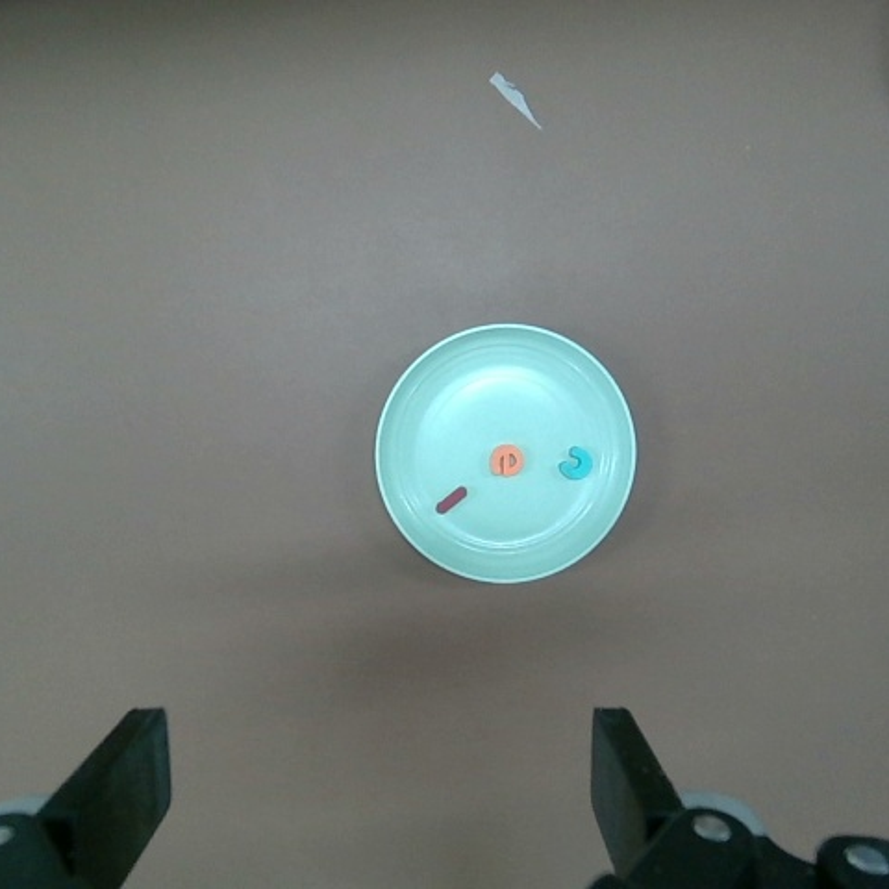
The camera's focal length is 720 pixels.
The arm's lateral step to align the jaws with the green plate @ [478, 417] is 2in to the right.
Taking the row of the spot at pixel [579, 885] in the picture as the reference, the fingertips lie above it.
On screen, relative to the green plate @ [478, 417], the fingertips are lower.
